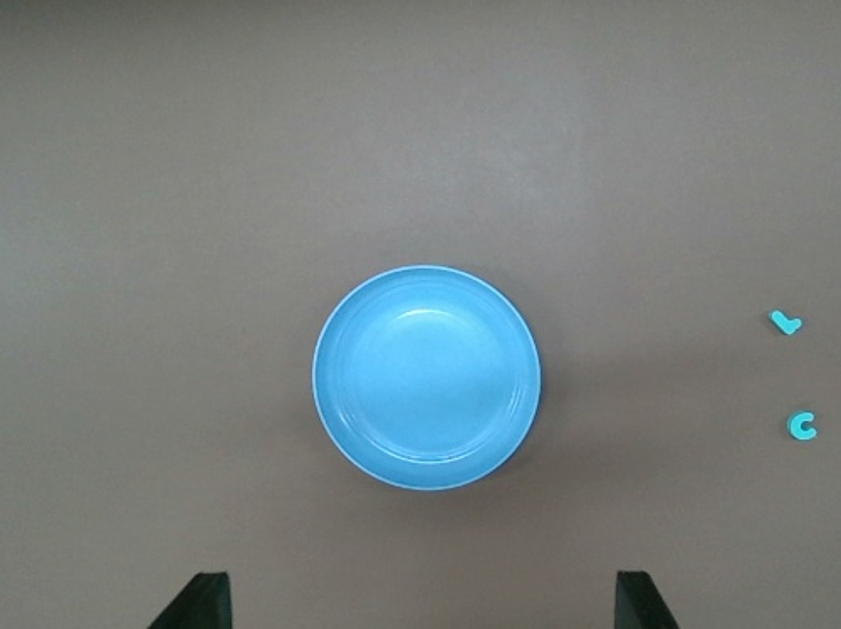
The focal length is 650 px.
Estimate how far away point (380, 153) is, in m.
0.565
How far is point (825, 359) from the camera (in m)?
0.569
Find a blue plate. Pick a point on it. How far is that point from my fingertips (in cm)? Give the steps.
Where the fingertips would meet: pixel (426, 585), depth ≈ 16.4 cm
Blue plate: pixel (425, 364), depth ≈ 57.9 cm
Ahead = object depth - fingertip depth = 57.9 - 16.4 = 41.5 cm
Right of the fingertips ≈ -2.6 cm
Down from the fingertips ≈ -4.0 cm
Total distance = sqrt(ahead^2 + right^2 + down^2) = sqrt(41.5^2 + (-2.6)^2 + (-4.0)^2) = 41.8 cm
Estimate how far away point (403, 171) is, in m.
0.566
